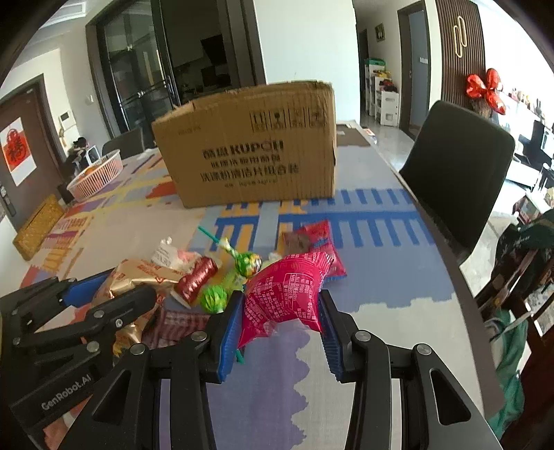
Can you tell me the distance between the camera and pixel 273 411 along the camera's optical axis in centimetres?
11.9

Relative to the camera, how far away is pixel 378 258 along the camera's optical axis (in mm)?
208

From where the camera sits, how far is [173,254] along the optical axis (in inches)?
8.39

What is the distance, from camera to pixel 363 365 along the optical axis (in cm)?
6.1

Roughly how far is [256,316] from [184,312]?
0.368 feet

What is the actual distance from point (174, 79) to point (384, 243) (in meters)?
1.810

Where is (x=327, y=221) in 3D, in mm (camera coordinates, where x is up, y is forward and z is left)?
(20, 240, -54)

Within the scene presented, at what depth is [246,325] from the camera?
110 millimetres

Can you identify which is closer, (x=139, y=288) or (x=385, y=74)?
(x=139, y=288)

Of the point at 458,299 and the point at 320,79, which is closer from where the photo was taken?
the point at 458,299

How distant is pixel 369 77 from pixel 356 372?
424.4 cm

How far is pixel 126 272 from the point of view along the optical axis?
12.2 centimetres

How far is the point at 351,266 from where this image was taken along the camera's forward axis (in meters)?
0.206

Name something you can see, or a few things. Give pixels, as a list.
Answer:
- red paper decoration [16,151]

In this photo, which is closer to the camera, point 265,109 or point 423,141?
point 265,109

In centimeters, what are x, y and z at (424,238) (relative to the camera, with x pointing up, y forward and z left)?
(0.0, 21.7, -17.5)

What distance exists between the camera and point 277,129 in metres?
0.217

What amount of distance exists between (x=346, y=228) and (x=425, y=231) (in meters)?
0.107
